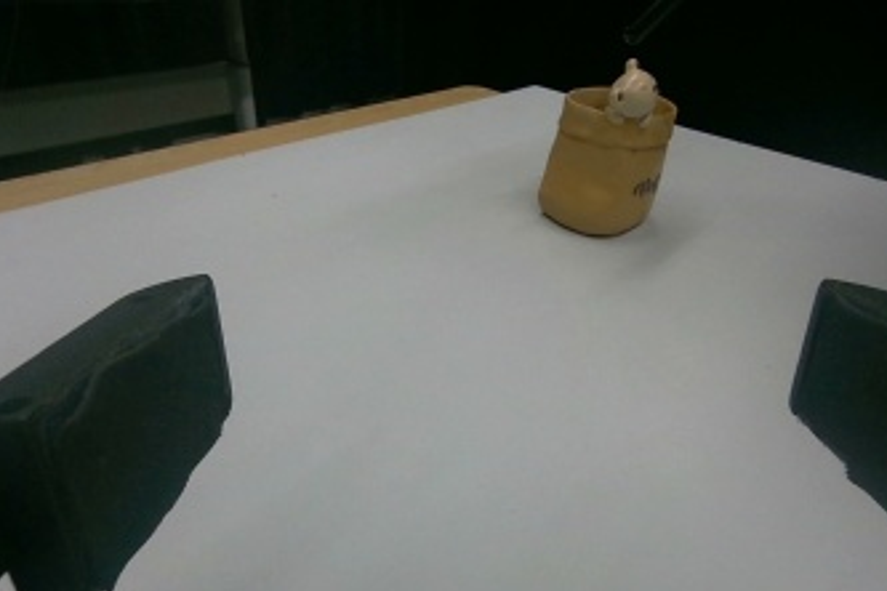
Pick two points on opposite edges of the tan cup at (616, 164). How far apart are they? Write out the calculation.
Physical size ≈ 7.0 cm
Endpoints: (553, 147), (659, 176)
Size in the image = √((659 − 553)² + (176 − 147)²) = 110 px
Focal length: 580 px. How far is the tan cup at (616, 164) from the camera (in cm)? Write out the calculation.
Distance = focal length × physical size ÷ size in the image = 580 × 7.0 ÷ 110 = 36.9 cm
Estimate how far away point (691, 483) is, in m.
0.219
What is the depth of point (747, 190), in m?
0.484
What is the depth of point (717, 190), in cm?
47.9
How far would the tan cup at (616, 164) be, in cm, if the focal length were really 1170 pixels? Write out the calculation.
Distance = focal length × physical size ÷ size in the image = 1170 × 7.0 ÷ 110 = 74.5 cm
